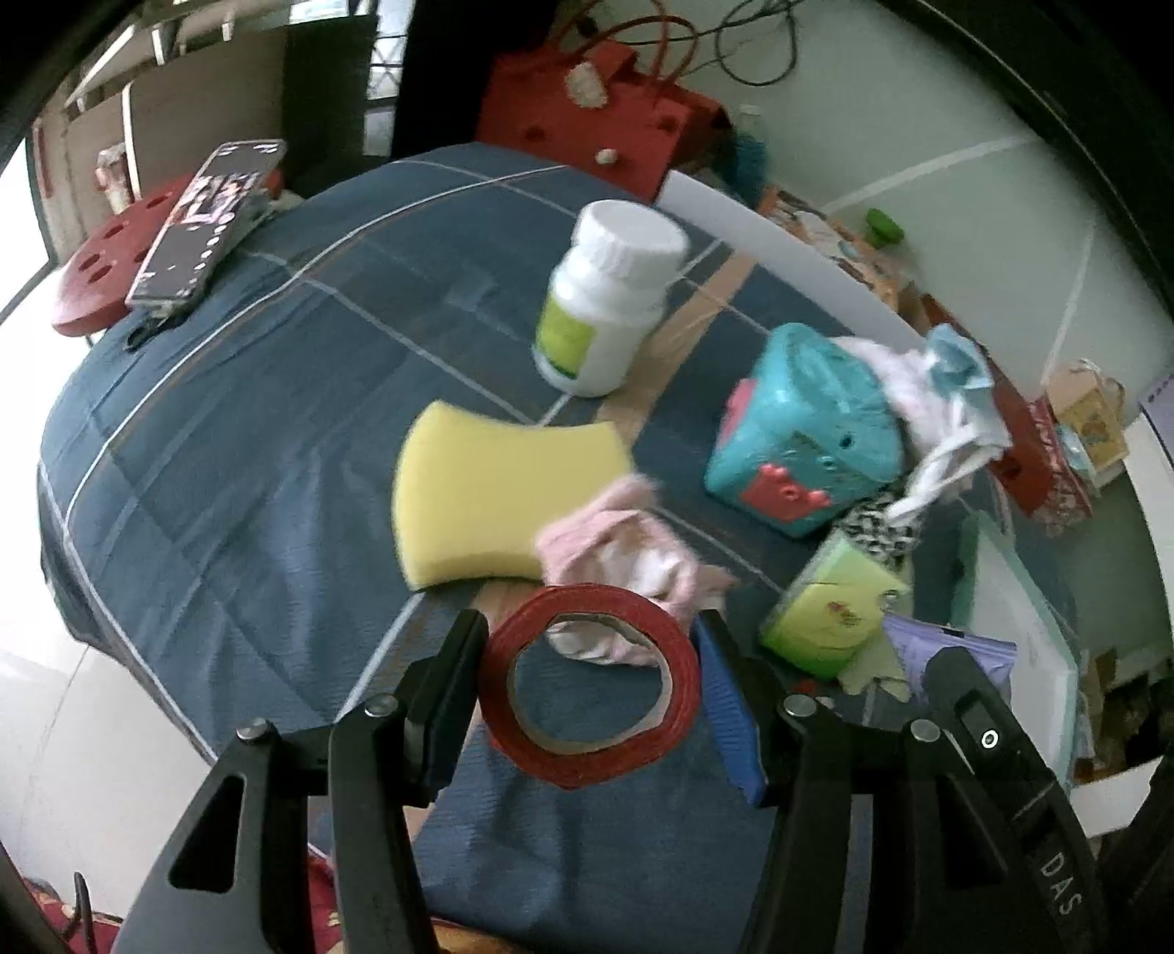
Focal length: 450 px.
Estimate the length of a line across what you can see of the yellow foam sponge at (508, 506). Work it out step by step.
Actual size ≈ 6.2 cm
Endpoints: (500, 575), (519, 425)
Size in pixels = sqrt((519 - 500)^2 + (575 - 425)^2) = 151 px
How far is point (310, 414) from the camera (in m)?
0.191
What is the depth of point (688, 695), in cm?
9.9
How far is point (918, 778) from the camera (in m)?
0.047
